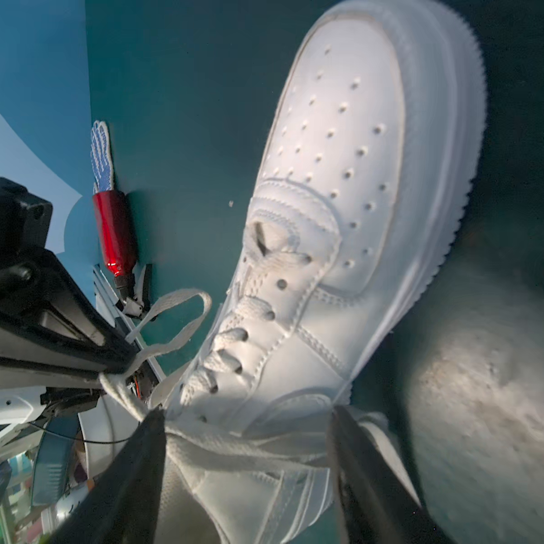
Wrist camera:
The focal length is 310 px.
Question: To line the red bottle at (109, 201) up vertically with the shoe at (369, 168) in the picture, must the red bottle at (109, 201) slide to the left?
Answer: No

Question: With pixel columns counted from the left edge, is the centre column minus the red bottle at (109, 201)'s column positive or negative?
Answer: Positive

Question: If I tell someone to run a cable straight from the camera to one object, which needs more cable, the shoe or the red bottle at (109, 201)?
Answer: The red bottle

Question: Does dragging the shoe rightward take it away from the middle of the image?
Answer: Yes

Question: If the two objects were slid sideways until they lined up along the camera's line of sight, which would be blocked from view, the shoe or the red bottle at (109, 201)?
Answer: The red bottle

